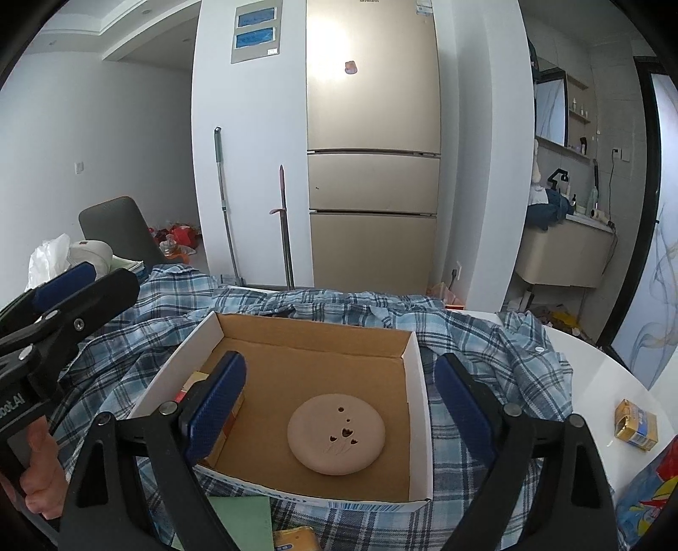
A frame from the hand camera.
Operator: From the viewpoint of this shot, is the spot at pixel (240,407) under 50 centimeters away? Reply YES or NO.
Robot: YES.
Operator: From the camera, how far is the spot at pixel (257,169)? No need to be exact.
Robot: Roughly 145 centimeters from the viewpoint.
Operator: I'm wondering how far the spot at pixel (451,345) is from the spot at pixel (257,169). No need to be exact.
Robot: The distance is about 154 centimeters.
